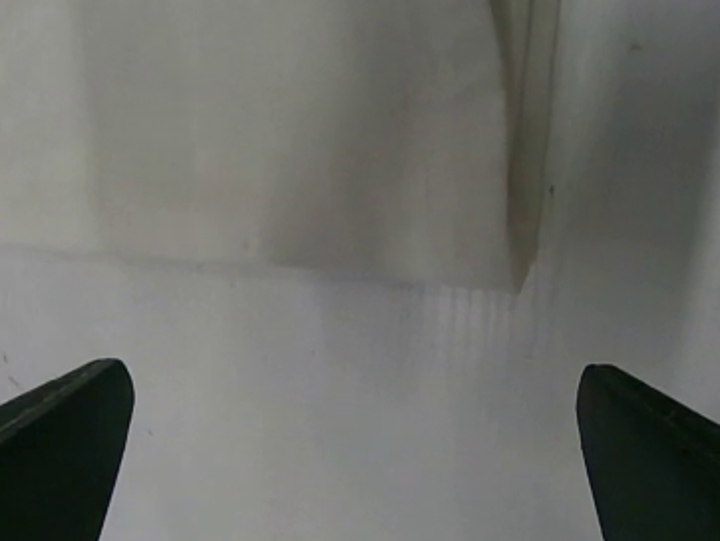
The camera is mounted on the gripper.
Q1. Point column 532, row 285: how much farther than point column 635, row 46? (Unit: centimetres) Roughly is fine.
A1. About 3 cm.

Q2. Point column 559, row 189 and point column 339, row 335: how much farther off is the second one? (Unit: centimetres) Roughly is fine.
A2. About 3 cm.

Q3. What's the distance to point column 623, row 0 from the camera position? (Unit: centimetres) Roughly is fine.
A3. About 16 cm.

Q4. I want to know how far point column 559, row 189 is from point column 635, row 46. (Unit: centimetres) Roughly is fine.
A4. About 4 cm.

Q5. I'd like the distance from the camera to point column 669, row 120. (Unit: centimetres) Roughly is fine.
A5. About 17 cm.

